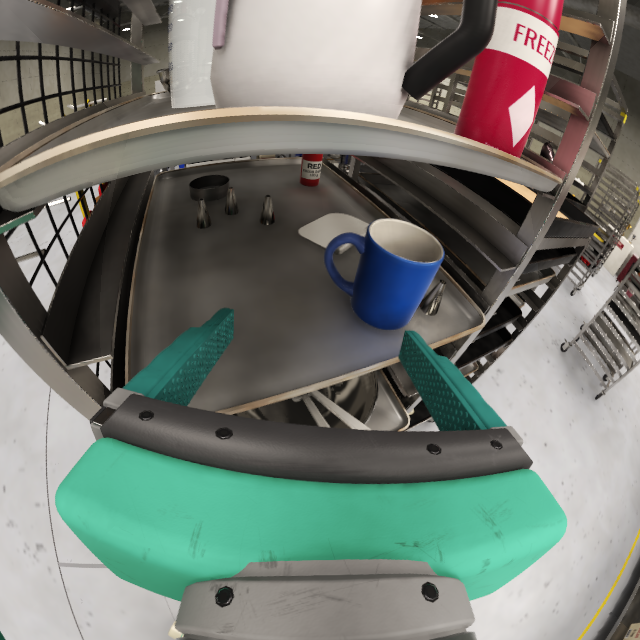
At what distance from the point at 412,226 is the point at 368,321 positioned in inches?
4.47

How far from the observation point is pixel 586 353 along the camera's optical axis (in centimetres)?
197.2

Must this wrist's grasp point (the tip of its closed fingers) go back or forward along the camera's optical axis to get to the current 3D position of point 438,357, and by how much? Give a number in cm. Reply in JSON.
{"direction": "back", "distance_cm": 4.6}

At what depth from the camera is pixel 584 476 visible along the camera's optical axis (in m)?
1.136

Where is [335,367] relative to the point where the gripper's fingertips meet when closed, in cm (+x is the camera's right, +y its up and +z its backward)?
(1.6, -3.4, -5.5)

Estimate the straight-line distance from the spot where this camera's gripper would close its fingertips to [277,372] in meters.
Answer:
0.068

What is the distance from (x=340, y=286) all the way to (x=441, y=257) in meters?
0.112

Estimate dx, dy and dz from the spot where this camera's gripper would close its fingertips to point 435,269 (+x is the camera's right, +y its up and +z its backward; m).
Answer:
(0.107, 0.057, -0.032)

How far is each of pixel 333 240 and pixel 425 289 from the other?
0.103 meters

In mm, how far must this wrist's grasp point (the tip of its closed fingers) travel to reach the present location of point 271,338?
83

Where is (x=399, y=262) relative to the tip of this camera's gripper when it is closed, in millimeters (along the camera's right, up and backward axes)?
(69, 60, -22)

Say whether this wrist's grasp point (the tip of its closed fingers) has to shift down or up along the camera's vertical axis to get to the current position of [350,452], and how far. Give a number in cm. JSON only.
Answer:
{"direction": "down", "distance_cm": 2.4}

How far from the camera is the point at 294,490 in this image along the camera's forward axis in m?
0.053

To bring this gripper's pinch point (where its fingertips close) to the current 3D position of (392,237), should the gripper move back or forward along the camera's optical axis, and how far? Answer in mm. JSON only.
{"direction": "forward", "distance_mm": 84}

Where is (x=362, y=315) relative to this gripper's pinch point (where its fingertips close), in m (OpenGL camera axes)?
(0.046, 0.016, -0.088)

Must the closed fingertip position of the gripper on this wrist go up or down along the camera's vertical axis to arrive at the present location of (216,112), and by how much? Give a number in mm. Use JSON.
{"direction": "up", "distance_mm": 77}

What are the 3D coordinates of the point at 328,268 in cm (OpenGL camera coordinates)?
(0.9, 5.3, -28.7)

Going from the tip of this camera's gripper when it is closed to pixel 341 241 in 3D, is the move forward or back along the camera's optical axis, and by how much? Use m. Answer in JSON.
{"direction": "forward", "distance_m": 0.053}

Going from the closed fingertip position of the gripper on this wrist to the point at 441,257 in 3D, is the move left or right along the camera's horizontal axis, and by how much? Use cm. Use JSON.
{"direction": "right", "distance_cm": 11.4}

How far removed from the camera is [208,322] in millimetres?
167
